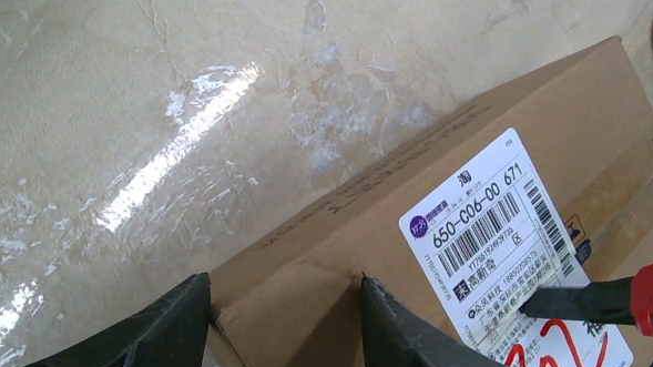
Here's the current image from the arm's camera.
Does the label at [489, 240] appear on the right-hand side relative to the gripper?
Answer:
yes
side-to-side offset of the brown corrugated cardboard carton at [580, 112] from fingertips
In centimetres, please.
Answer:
right by 13.9
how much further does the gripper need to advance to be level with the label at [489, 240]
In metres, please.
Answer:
0.028
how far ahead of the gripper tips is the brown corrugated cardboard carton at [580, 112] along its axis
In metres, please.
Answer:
0.091
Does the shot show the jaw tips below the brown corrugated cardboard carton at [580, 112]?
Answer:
yes
